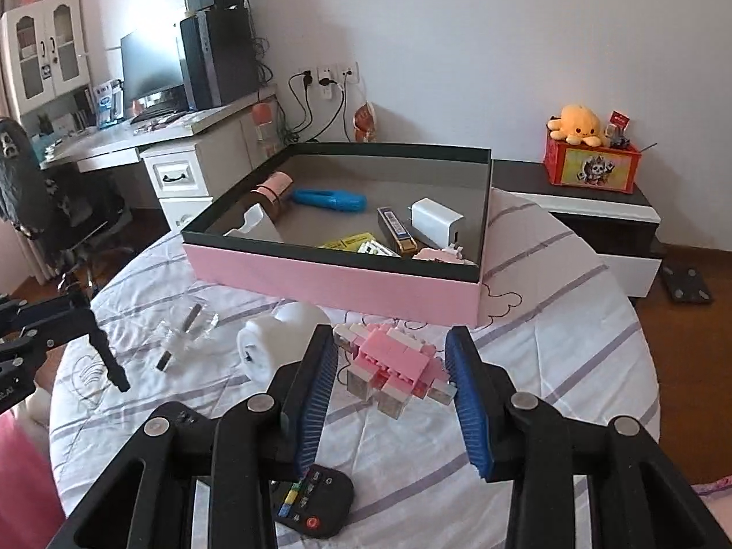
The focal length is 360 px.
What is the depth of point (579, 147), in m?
1.022
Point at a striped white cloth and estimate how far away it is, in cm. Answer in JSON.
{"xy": [426, 528], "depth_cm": 14.3}
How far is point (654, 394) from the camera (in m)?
0.186
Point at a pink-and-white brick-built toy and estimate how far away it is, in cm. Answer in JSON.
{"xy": [397, 366], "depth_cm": 9.8}
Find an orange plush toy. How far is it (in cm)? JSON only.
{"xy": [576, 126], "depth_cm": 100.4}
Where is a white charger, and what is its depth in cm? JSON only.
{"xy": [439, 225], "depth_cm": 31.8}
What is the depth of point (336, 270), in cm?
26.7
